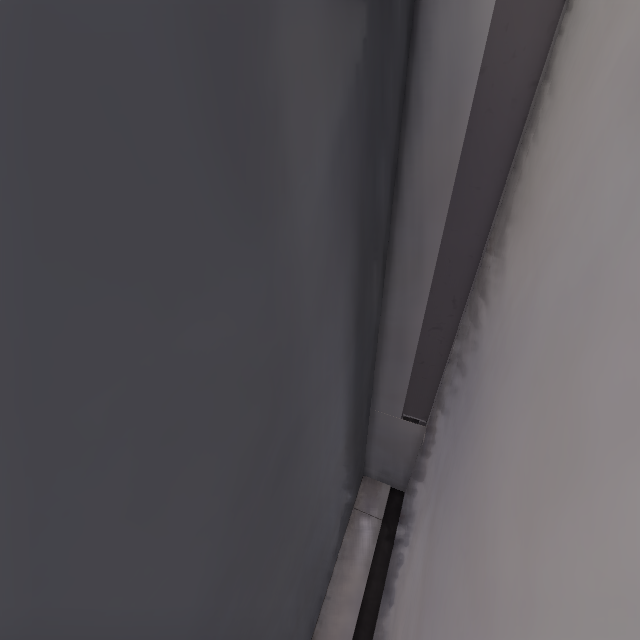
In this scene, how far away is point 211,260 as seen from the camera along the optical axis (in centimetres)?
24.3

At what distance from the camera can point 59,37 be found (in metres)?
0.13

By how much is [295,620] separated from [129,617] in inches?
36.59

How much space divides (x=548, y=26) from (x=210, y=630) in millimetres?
1002

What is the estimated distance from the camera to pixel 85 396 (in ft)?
0.57

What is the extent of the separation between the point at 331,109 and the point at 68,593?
0.46 metres

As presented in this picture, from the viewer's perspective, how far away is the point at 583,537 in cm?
14.1

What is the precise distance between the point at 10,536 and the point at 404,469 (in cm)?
173.9

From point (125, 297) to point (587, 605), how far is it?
0.25 m

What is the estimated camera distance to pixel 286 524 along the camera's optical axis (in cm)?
60.8

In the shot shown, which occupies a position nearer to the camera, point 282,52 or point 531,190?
point 282,52

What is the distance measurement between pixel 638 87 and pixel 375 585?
1912 mm

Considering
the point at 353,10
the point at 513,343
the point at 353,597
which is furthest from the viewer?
the point at 353,597

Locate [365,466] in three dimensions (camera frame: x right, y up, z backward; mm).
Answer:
(249, -800, -1814)

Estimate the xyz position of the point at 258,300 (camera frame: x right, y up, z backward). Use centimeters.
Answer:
(-5.9, 1.9, -32.1)

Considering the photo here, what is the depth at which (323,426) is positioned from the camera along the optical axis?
69.9 cm

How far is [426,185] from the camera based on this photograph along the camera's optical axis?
771mm

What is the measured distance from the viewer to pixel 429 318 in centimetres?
101.0

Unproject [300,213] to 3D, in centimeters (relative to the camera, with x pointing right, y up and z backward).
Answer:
(-2.1, 11.6, -36.2)

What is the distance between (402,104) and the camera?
0.68m

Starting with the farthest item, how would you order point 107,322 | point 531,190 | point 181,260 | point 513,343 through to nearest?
point 531,190, point 513,343, point 181,260, point 107,322

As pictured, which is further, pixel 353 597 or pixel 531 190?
pixel 353 597
